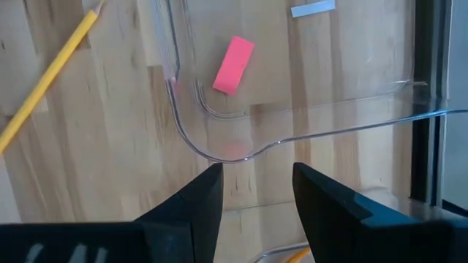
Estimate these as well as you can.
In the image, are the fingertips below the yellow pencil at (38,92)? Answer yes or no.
yes
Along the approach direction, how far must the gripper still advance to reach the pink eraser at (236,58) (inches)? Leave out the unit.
5.3
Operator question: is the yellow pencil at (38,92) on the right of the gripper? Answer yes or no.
no
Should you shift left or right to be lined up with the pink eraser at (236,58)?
left
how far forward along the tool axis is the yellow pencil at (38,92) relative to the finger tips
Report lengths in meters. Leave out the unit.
0.105
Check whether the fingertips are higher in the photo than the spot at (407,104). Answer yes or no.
no
